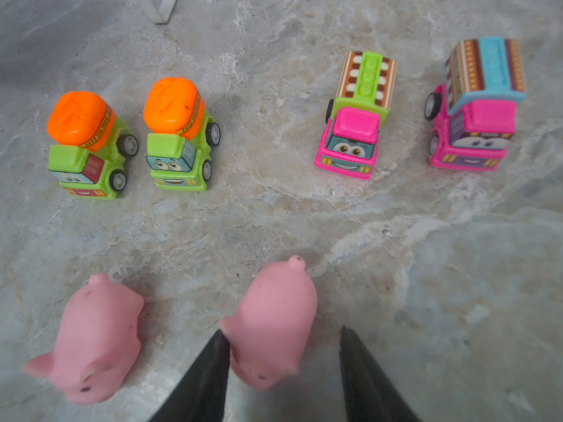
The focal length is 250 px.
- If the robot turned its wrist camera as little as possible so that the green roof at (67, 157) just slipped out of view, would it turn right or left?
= right
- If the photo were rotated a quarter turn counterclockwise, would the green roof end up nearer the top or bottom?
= bottom
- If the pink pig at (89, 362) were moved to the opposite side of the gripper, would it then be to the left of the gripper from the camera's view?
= no
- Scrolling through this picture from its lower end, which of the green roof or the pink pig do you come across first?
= the pink pig
